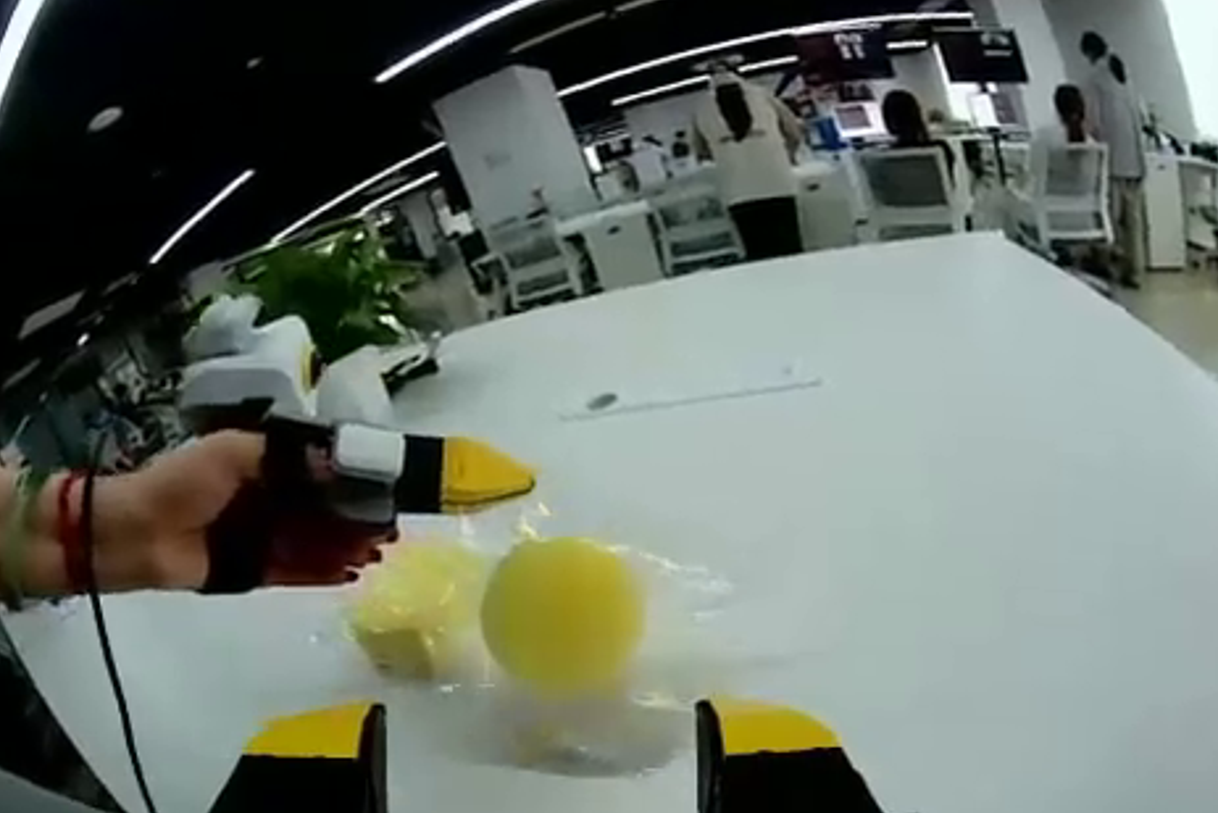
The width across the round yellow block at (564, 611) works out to 0.080 m.
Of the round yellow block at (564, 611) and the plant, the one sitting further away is the plant.
